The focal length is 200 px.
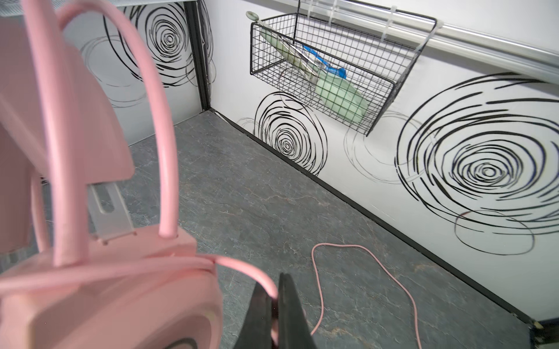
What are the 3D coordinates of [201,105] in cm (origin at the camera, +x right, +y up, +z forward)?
(-32.4, 28.8, 87.9)

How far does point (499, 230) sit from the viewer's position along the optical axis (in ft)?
1.381

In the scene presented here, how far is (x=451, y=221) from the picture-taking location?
47.6cm

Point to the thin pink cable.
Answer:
(242, 263)

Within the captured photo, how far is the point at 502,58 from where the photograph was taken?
11.23 inches

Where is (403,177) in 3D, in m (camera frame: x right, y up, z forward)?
(0.337, -0.010, 0.503)

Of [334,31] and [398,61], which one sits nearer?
[398,61]

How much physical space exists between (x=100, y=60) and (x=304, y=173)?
68.1 cm

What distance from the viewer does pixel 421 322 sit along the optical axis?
41.6cm

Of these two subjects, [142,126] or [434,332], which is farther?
[142,126]

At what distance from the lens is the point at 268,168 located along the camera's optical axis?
0.656 m

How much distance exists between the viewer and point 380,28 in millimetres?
353

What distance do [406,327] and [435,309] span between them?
0.296 feet

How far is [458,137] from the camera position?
393 mm

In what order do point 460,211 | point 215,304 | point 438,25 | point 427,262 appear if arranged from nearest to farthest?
1. point 215,304
2. point 438,25
3. point 460,211
4. point 427,262

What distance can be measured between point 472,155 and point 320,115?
345mm

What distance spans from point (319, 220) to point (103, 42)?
75.3cm

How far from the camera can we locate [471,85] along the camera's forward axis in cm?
34.5
